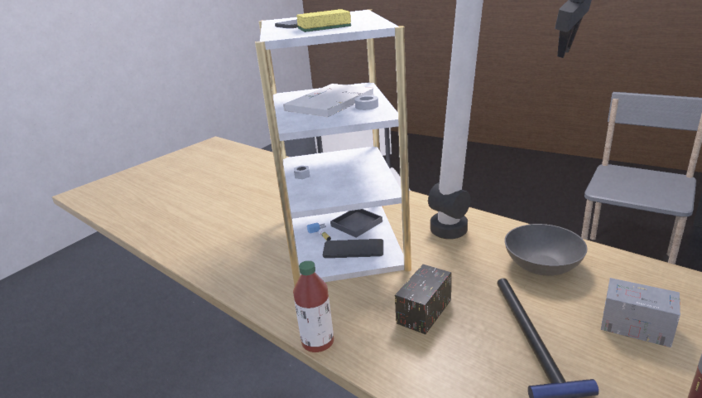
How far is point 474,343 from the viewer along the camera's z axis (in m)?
0.97

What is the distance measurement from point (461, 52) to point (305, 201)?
501mm

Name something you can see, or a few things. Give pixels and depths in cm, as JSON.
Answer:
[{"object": "tray", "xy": [356, 221], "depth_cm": 140.0}, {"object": "book", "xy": [327, 99], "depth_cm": 114.7}, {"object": "hammer", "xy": [545, 356], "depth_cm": 89.1}, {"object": "sponge", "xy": [324, 20], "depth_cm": 99.1}]

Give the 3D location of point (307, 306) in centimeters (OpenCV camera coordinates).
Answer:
(-8.2, 20.2, 93.0)

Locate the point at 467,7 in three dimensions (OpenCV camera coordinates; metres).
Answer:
(0.261, -0.429, 1.110)

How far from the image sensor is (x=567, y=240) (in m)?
1.19

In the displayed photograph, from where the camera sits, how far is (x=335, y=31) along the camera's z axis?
37.88 inches

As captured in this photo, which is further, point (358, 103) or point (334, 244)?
point (334, 244)

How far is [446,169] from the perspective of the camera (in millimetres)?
1258

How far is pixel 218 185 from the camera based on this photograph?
68.91 inches

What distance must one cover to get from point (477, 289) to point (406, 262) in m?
0.18

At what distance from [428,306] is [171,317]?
190.7 centimetres

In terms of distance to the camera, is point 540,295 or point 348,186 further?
point 348,186

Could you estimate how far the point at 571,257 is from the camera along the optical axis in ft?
3.82

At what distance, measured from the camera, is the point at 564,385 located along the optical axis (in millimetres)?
831

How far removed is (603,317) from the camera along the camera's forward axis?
3.146 ft

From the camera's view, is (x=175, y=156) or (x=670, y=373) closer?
(x=670, y=373)

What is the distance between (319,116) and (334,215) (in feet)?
1.39
